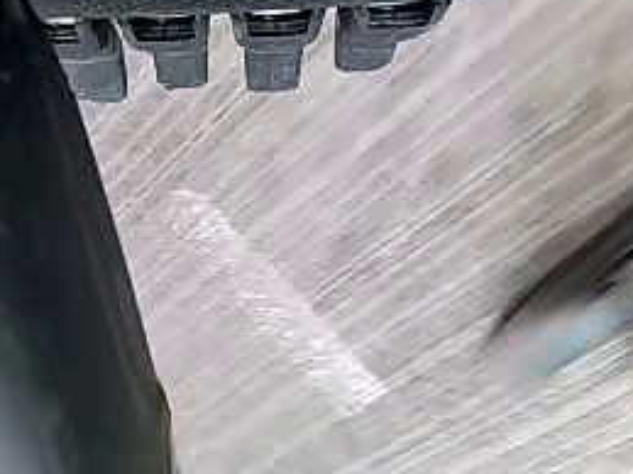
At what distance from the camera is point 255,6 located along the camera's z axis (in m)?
0.10

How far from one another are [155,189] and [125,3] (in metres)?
0.63

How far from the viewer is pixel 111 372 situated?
0.200ft

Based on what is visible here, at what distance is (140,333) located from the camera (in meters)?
0.08

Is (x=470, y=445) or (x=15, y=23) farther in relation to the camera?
(x=470, y=445)

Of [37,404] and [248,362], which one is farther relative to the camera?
[248,362]

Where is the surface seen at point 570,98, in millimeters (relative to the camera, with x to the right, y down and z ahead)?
(192, -107, 611)

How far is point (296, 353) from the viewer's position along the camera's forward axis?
755 mm

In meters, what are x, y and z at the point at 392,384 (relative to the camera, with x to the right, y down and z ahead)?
(0.070, 0.146, 0.749)

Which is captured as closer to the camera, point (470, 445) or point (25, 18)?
point (25, 18)

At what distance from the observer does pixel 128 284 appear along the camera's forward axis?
2.98 inches

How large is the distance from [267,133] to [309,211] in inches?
3.24

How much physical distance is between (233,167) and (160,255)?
0.13m

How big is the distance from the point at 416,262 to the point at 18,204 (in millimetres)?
651

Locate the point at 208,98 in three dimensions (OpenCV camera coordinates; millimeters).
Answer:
(-99, -124, 662)

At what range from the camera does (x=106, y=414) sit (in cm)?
6.0

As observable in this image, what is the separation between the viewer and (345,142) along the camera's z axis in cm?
65.7

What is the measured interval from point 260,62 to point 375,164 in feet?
1.71

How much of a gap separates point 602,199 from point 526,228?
0.06 metres

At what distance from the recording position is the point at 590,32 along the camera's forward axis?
589 millimetres

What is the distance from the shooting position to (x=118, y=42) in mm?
125
